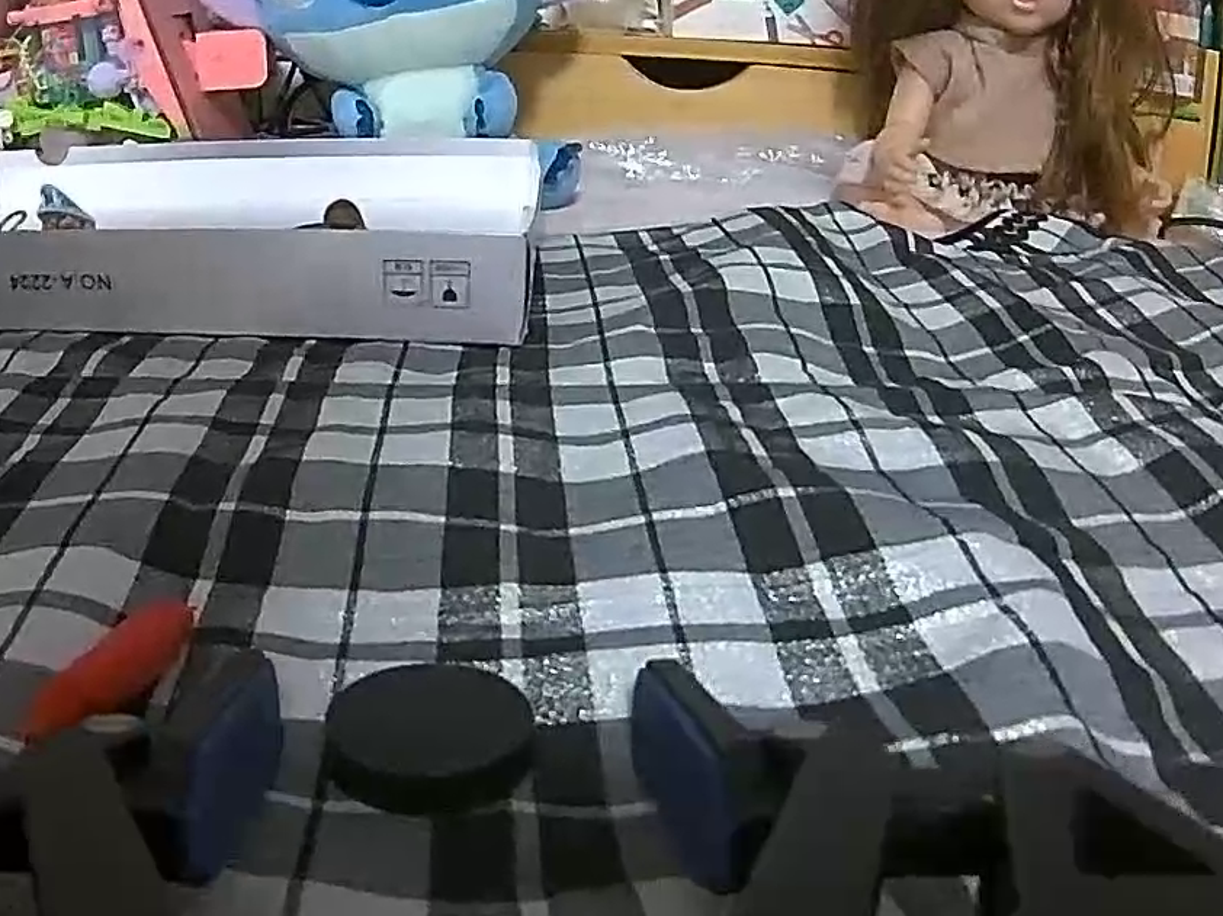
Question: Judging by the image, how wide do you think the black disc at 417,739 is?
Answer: 3.2 cm

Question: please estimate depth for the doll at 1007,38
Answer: 50.8 cm

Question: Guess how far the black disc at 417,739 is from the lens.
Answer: 16.1 cm

